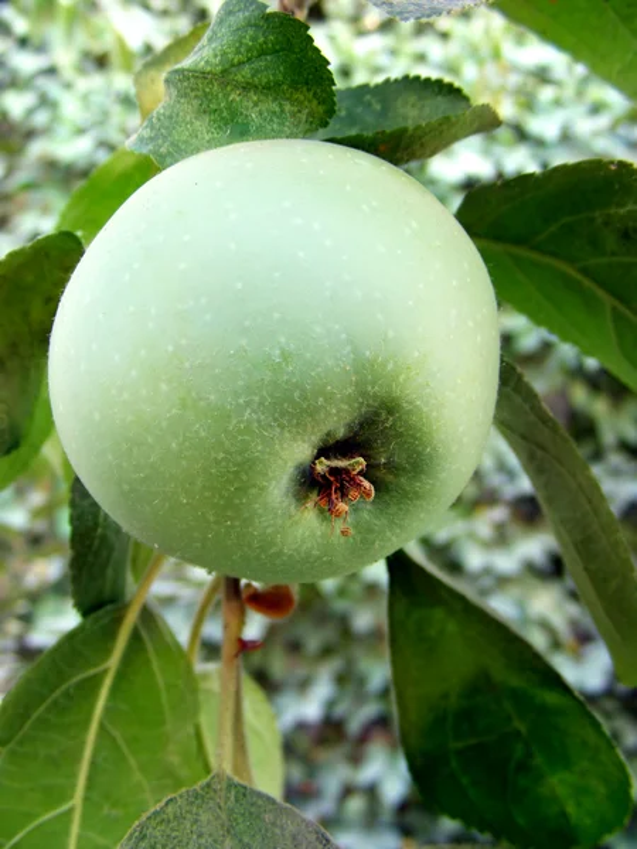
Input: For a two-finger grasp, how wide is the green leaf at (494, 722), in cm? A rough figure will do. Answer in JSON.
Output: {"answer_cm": 3}
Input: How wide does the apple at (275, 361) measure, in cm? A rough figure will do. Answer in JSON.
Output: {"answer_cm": 6}
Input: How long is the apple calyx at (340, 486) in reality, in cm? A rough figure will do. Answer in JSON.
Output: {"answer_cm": 1}
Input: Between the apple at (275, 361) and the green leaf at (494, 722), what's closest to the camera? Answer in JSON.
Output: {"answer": "apple"}
